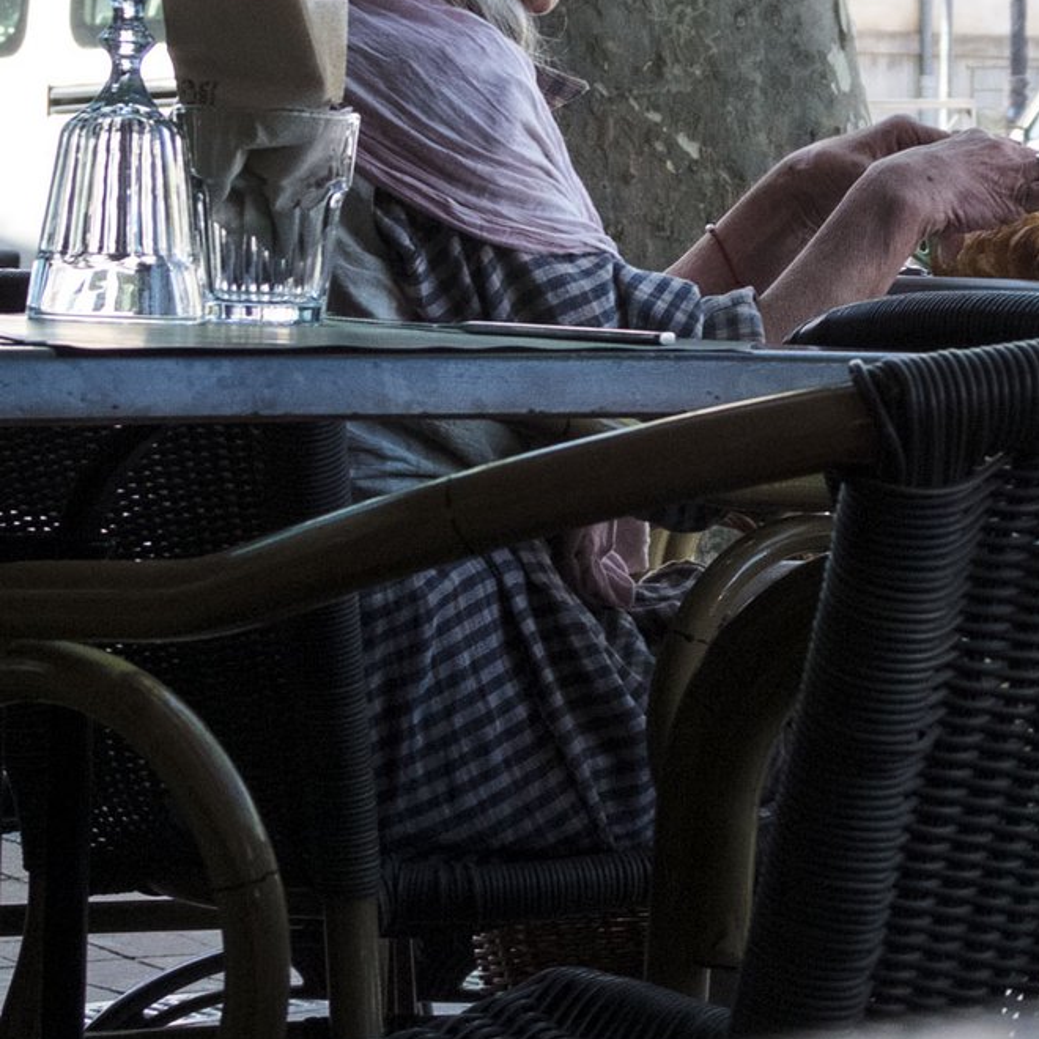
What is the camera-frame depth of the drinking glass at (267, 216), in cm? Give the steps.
Edge pixels: (269, 113), (269, 325)
Physical size parallel to the image plane ≈ 15.3 cm
Size in the image = 325 − 113 = 212 px
Focal length ≈ 5090 px
Distance = focal length × physical size ÷ size in the image = 5090 × 15.3 ÷ 212 = 367.3 cm
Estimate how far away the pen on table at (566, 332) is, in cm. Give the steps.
Edge pixels: (456, 328), (676, 340)
Physical size parallel to the image plane ≈ 15.7 cm
Size in the image = √((676 − 456)² + (340 − 328)²) = 220 px
Distance = focal length × physical size ÷ size in the image = 5090 × 15.7 ÷ 220 = 363.2 cm
